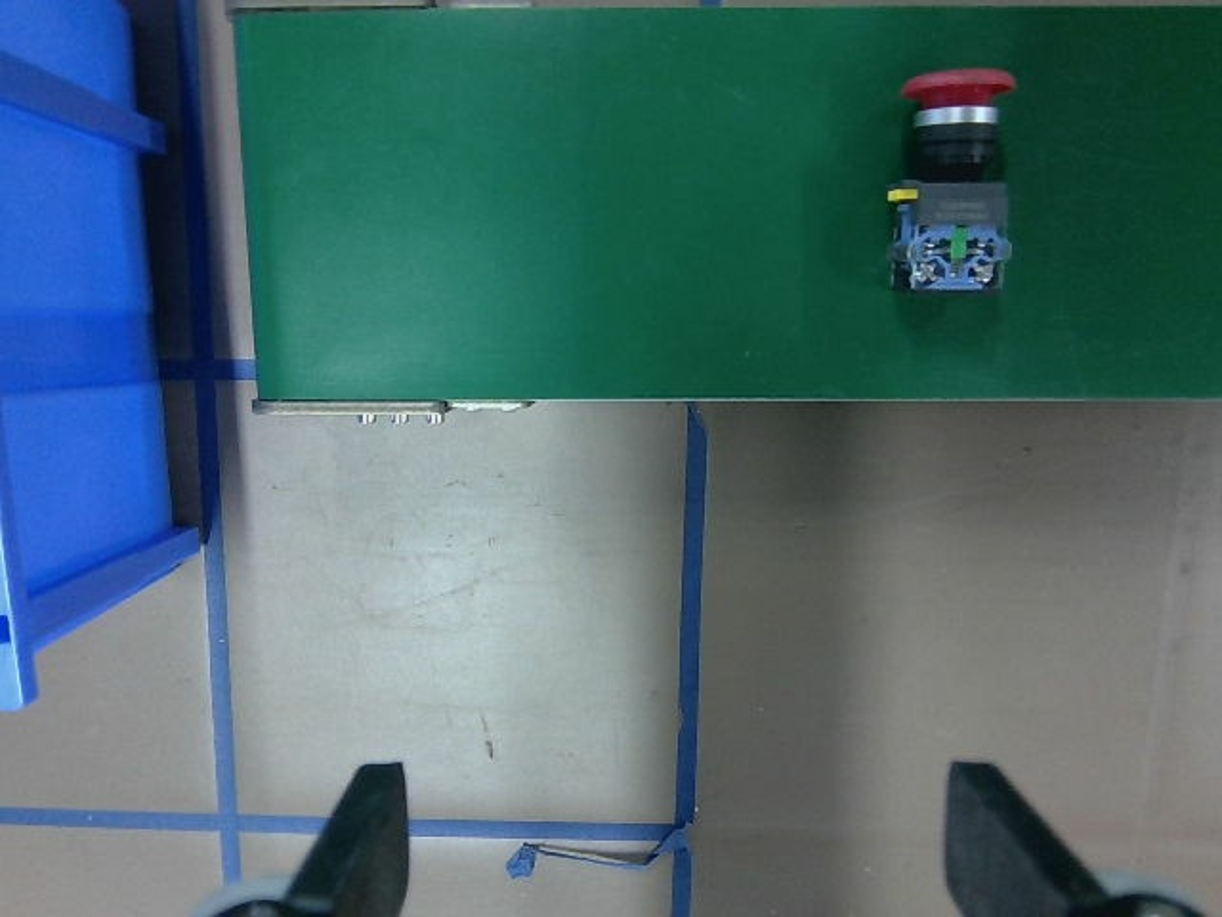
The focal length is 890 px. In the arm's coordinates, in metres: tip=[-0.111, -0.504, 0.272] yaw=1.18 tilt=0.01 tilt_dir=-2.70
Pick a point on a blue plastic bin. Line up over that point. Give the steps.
Blue plastic bin: pixel (90, 535)
Going straight down, the gripper lands at: (649, 517)
Gap right in the picture ≈ -0.234 m
Gap up in the picture ≈ 0.009 m (measured in the arm's xy plane; from this camera angle, the point appears below the landing spot)
Picture right, in the arm's axes = (cos(yaw), sin(yaw)) = (cos(1.18), sin(1.18)) = (0.381, 0.925)
Picture up, in the arm's axes = (-sin(yaw), cos(yaw)) = (-0.925, 0.381)
Move = gap right · picture right + gap up · picture up = -0.234 · (0.381, 0.925) + 0.009 · (-0.925, 0.381) = (-0.097, -0.213) m
New position = tip + move = (-0.111, -0.504) + (-0.097, -0.213) = (-0.208, -0.717) m
Length of the move = √((-0.097)² + (-0.213)²) = 0.234 m
Lined up already (within 0.02 m)? 0.234 ≥ 0.02, so no
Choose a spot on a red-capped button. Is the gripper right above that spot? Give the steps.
Red-capped button: pixel (948, 86)
Going straight down, the gripper lands at: (649, 517)
Gap right in the picture ≈ 0.111 m
Gap up in the picture ≈ 0.174 m
Picture right, in the arm's axes = (cos(yaw), sin(yaw)) = (cos(1.18), sin(1.18)) = (0.381, 0.925)
Picture up, in the arm's axes = (-sin(yaw), cos(yaw)) = (-0.925, 0.381)
Move = gap right · picture right + gap up · picture up = 0.111 · (0.381, 0.925) + 0.174 · (-0.925, 0.381) = (-0.119, 0.169) m
New position = tip + move = (-0.111, -0.504) + (-0.119, 0.169) = (-0.230, -0.335) m
Length of the move = √((-0.119)² + 0.169²) = 0.207 m
Lined up (within 0.02 m)? 0.207 ≥ 0.02, so no
